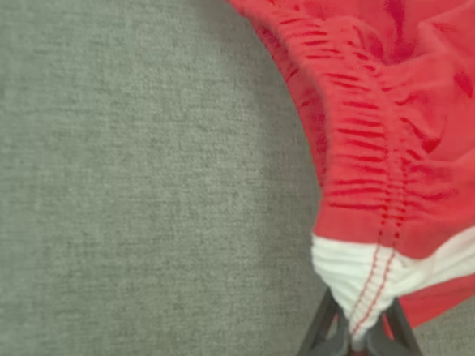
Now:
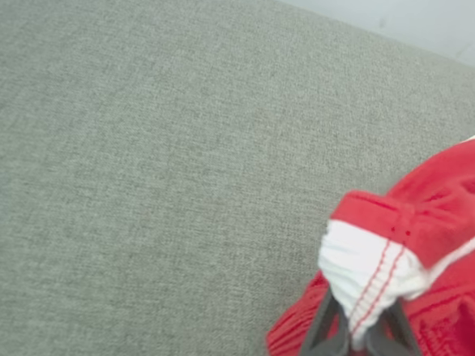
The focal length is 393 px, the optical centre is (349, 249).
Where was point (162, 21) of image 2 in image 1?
out of view
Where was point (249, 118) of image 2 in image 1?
out of view
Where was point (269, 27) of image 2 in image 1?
out of view
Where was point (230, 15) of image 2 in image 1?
out of view
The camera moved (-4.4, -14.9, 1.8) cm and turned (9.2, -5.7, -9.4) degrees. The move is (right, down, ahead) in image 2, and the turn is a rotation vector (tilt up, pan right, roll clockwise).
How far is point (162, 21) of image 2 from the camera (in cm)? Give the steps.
Same point in image 1: out of view, so can't triangulate
Depth ≈ 19.7 cm
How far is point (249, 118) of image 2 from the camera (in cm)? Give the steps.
Same point in image 1: out of view, so can't triangulate
Depth ≈ 17.8 cm
